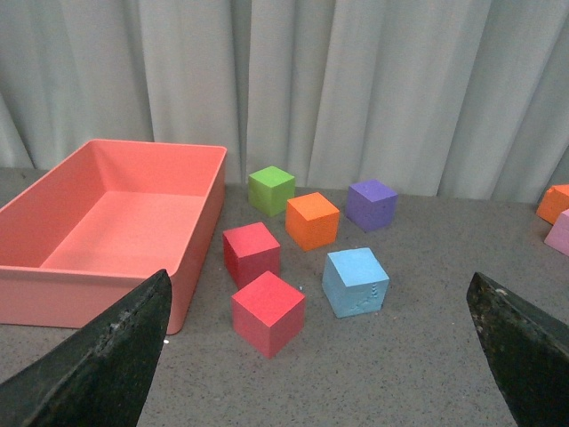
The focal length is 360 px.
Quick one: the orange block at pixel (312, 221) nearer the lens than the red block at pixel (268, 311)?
no
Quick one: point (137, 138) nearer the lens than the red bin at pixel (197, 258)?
no
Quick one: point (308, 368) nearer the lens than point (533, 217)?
yes
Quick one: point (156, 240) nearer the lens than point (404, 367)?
no
